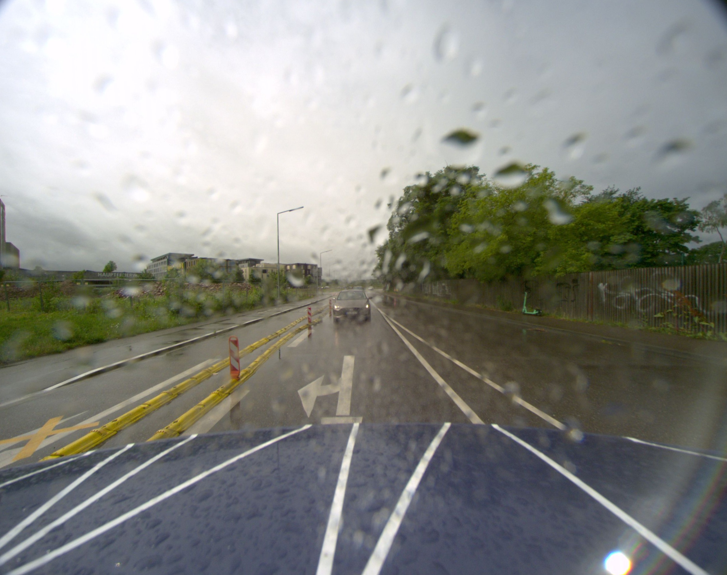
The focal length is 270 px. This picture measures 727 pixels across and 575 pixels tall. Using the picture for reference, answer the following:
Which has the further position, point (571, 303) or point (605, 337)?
point (571, 303)

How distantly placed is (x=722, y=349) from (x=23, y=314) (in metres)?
29.8

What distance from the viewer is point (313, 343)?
8150 mm

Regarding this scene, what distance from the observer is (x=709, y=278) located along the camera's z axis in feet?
25.1

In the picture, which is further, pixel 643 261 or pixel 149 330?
pixel 643 261

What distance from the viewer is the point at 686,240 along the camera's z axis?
43.3 metres

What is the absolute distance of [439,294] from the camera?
2725 centimetres

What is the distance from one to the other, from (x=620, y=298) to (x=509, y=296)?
247 inches

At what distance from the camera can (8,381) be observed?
4.91 metres

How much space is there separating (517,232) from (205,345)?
55.1 ft

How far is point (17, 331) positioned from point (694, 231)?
74315 millimetres

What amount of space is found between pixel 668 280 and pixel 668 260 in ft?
194

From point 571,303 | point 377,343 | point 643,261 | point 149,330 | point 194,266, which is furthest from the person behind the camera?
point 194,266

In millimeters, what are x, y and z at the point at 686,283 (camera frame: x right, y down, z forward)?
(9422, -98, 8149)

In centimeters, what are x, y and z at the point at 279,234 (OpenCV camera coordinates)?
(-773, -479, 2440)

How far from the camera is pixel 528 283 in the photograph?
14.7m

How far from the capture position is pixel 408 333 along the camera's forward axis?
31.8 feet

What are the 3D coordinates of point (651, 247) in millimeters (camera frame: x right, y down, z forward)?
(45619, -6307, 44194)

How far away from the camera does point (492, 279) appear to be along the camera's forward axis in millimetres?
17637

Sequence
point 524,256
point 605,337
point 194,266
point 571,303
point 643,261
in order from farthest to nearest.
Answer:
point 194,266, point 643,261, point 524,256, point 571,303, point 605,337

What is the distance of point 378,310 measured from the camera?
18893 mm

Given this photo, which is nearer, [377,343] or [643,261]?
[377,343]

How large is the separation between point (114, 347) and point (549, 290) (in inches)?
676
